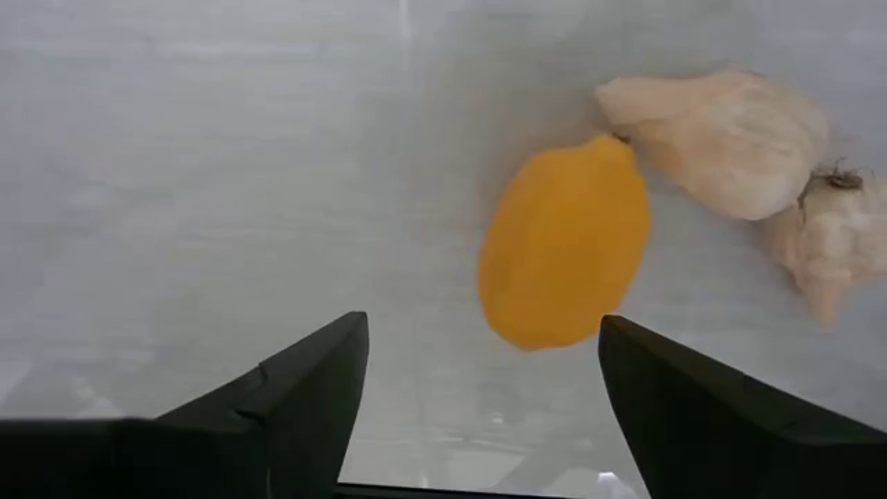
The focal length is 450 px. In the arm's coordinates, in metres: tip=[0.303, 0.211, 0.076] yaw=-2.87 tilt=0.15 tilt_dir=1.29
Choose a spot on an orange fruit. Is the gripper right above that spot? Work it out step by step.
Orange fruit: at (567, 243)
Where the gripper would land: (489, 251)
Gap right in the image ≈ 0.023 m
Gap up in the image ≈ 0.008 m
Image right, in the arm's axes = (cos(yaw), sin(yaw)) = (cos(-2.87), sin(-2.87)) = (-0.963, -0.268)
Image up, in the arm's axes = (-sin(yaw), cos(yaw)) = (0.268, -0.963)
Move = gap right · image right + gap up · image up = 0.023 · (-0.963, -0.268) + 0.008 · (0.268, -0.963) = (-0.020, -0.014) m
Target = tip + move = (0.303, 0.211) + (-0.020, -0.014) = (0.283, 0.197) m
Length of the move = √((-0.020)² + (-0.014)²) = 0.024 m
Lined up (within 0.02 m)? 0.024 ≥ 0.02, so no
